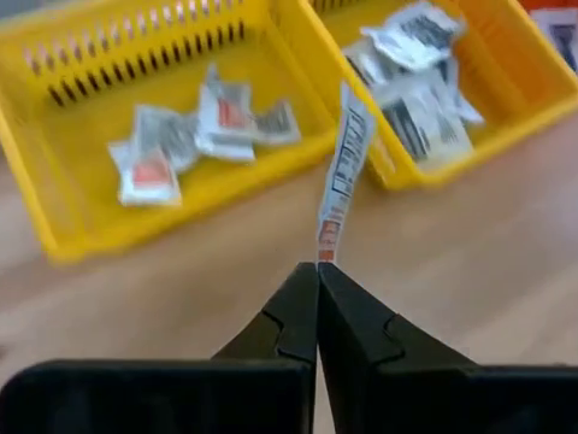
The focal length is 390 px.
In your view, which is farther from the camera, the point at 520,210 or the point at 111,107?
the point at 520,210

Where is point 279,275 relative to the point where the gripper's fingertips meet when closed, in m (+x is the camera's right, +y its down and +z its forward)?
(-0.013, 0.012, 0.104)

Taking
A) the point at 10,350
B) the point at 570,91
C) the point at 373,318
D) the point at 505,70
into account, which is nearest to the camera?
the point at 373,318

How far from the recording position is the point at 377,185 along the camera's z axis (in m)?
0.239

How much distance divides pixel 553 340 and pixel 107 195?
26.3 cm

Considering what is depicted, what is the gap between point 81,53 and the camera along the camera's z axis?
0.195m

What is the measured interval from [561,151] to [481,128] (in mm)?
72

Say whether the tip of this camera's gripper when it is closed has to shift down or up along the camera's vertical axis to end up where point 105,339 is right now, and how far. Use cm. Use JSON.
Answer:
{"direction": "down", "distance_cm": 4.1}

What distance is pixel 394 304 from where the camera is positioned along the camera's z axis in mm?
218

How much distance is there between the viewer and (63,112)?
213 mm

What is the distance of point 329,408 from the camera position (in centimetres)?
19.6

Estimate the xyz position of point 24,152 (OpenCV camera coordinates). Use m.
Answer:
(-0.111, -0.027, 0.160)

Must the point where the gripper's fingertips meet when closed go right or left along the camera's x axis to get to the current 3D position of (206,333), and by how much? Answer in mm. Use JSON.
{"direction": "left", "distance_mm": 50}

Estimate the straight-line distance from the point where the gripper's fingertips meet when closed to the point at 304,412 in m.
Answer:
0.073

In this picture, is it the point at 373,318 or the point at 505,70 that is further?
the point at 505,70

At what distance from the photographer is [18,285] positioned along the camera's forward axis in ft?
0.627

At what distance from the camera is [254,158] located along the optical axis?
0.226 metres

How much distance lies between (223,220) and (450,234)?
136 mm

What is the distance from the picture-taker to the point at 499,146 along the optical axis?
0.191 meters

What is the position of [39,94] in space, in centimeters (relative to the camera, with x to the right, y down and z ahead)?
(-13.1, -6.4, 20.0)

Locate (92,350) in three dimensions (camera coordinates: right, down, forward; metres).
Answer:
(-0.097, 0.065, 0.187)

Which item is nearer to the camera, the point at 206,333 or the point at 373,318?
the point at 373,318

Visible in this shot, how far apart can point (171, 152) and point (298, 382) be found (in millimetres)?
196

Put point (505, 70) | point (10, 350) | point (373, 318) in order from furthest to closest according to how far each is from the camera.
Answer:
point (505, 70)
point (10, 350)
point (373, 318)

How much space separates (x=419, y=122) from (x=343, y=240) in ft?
0.262

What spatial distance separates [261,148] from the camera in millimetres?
228

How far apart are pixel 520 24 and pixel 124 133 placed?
0.228m
